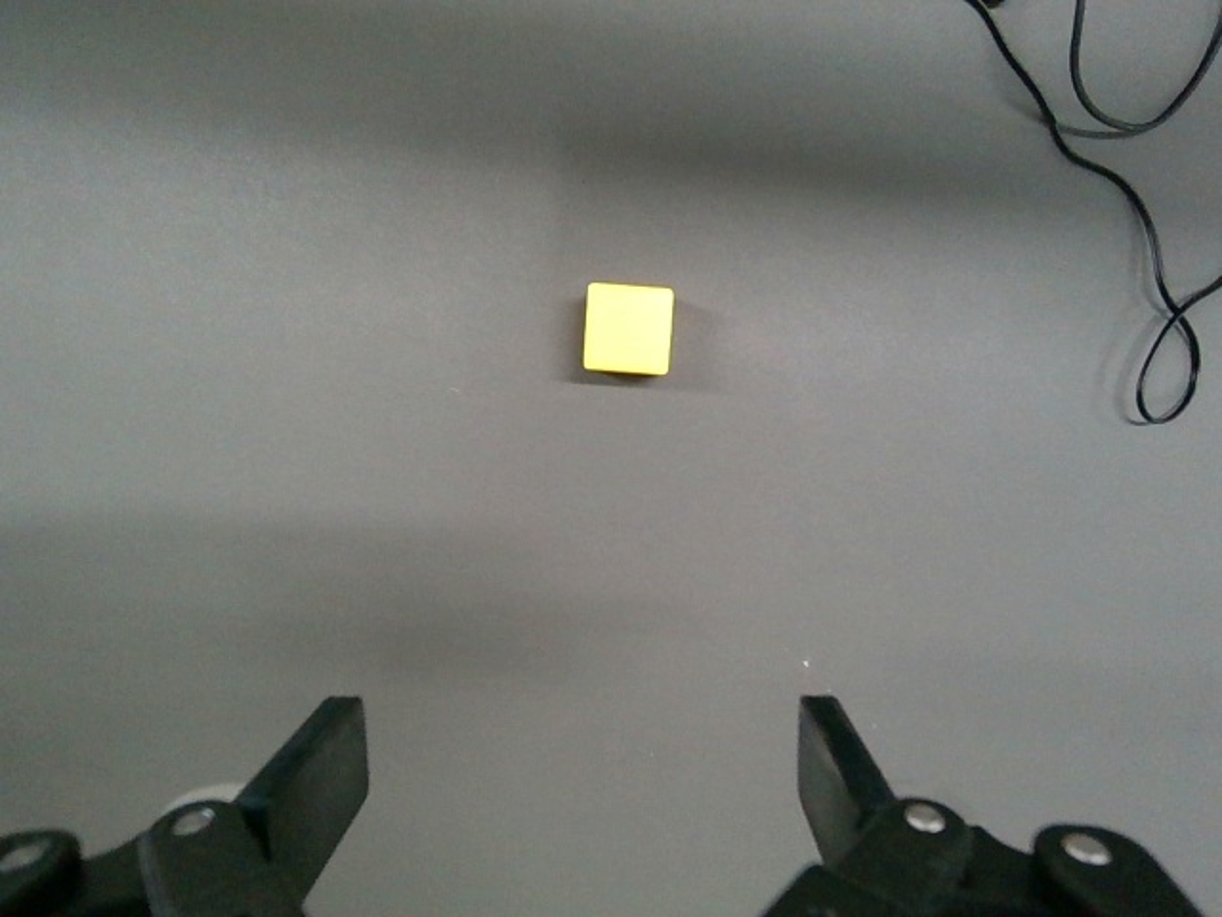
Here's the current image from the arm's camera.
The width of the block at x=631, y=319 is 5 cm.
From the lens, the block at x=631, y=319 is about 43 cm away.
